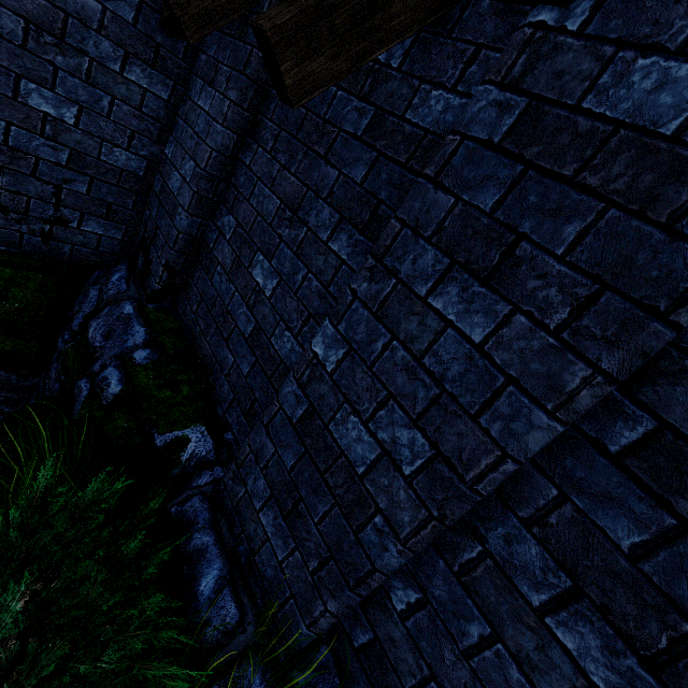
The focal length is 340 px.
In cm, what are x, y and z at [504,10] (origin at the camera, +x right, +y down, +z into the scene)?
(68, -141, 145)

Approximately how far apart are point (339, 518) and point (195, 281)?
8.12 feet

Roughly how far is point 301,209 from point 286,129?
0.66 m

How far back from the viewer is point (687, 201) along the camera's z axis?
0.88 m

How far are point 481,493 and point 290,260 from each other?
171cm

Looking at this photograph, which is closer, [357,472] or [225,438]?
[357,472]

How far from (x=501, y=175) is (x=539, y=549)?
132 cm

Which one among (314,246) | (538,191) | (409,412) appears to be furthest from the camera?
(314,246)

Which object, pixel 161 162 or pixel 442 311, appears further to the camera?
pixel 161 162

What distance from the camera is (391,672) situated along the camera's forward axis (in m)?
1.55

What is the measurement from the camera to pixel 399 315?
1.42 meters

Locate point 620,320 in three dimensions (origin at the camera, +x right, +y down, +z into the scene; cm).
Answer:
(76, -6, 95)

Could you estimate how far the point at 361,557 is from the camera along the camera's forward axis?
1.45 metres

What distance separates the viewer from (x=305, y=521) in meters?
1.68

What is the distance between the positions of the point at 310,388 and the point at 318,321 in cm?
46

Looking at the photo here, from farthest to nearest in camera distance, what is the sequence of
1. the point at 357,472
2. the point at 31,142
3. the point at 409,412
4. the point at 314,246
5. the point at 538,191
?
the point at 31,142 → the point at 314,246 → the point at 357,472 → the point at 409,412 → the point at 538,191

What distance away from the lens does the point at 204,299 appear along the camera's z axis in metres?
2.98

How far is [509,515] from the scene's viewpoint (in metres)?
1.29

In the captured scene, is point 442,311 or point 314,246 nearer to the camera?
point 442,311

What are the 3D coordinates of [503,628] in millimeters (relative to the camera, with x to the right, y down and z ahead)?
(588, 1048, 1268)

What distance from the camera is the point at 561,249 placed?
1.06 metres

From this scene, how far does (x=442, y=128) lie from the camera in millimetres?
1597

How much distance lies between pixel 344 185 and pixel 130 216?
290 centimetres
